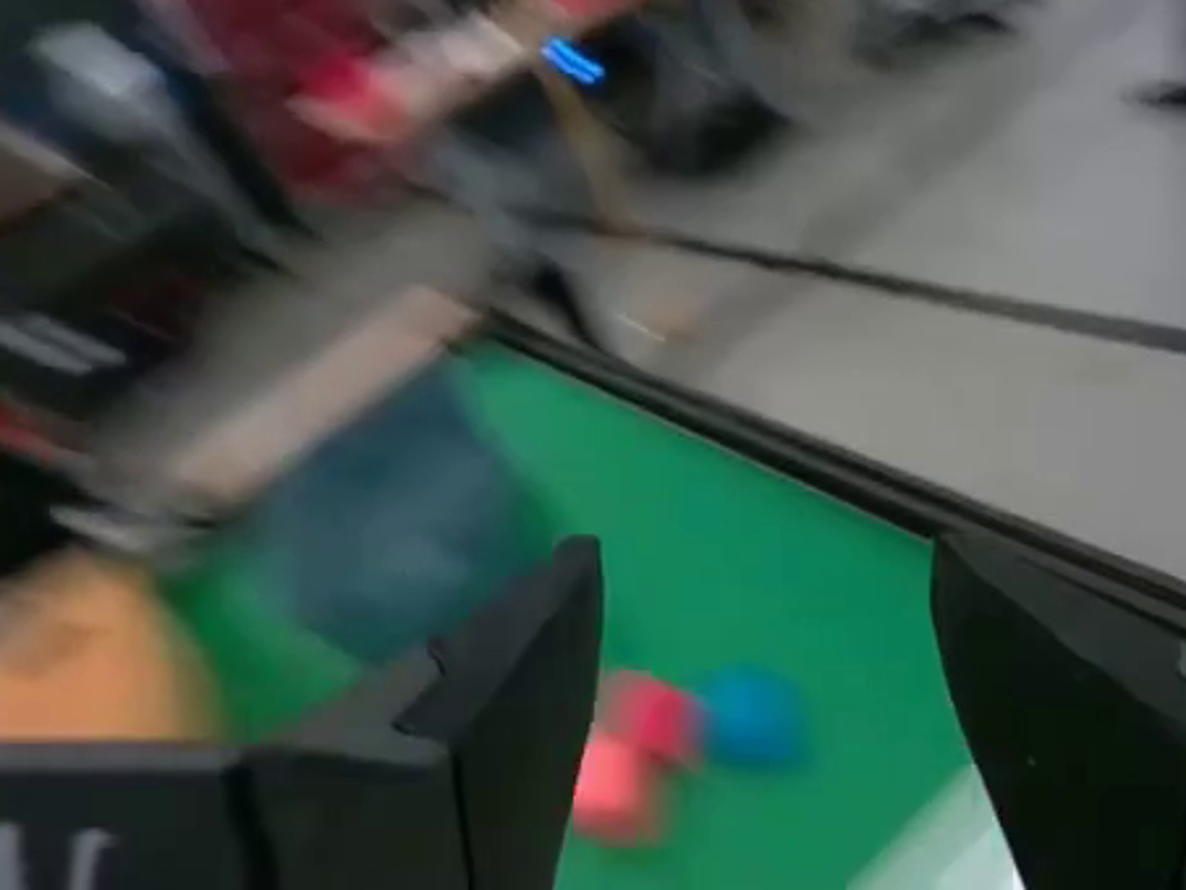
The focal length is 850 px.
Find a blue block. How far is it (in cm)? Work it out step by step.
Location: (750, 702)
Opposite edges: (748, 669), (759, 768)
Size in pixels = sqrt((759 - 748)^2 + (768 - 669)^2) = 100 px
True size ≈ 4.4 cm
Distance = focal length * true size / size in pixels = 850 * 4.4 / 100 = 37.4 cm
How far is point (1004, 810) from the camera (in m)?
0.09
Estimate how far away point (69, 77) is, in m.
3.22
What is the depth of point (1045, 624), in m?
0.08
